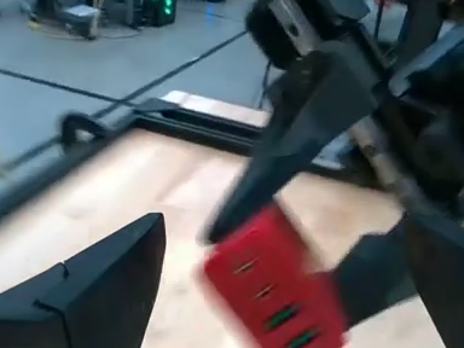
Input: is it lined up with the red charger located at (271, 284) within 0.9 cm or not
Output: no
